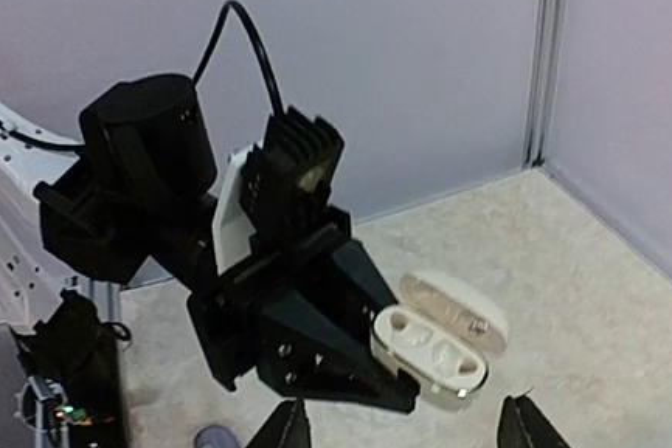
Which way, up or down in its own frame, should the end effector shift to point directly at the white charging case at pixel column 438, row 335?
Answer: Move down.
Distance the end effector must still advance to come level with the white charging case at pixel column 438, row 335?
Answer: 9.1 cm more.
